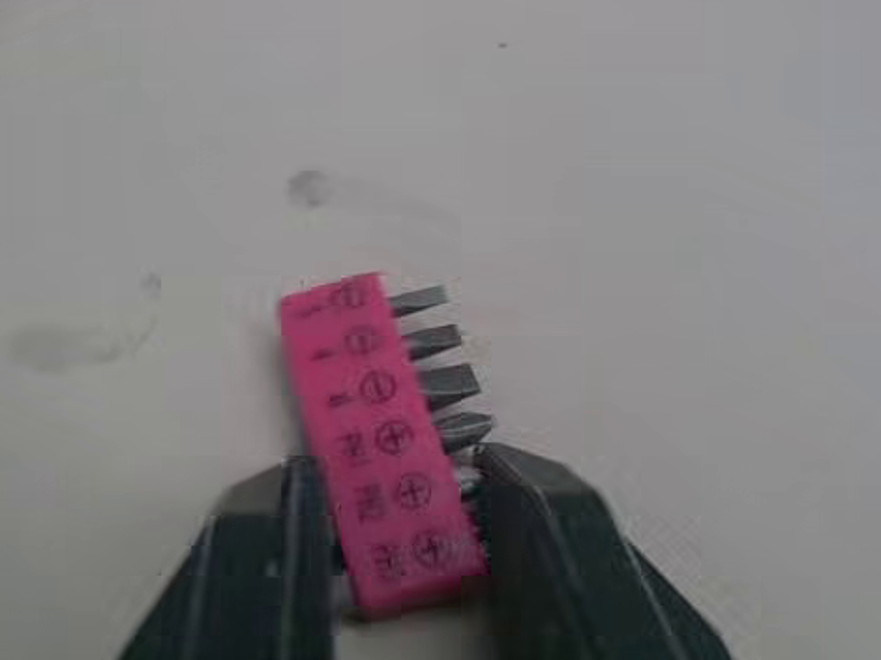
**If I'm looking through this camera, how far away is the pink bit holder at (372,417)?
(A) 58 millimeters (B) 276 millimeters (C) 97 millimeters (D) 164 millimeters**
(C)

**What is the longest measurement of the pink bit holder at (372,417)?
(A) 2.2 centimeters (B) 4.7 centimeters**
(B)

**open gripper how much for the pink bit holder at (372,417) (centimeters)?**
1.5 centimeters

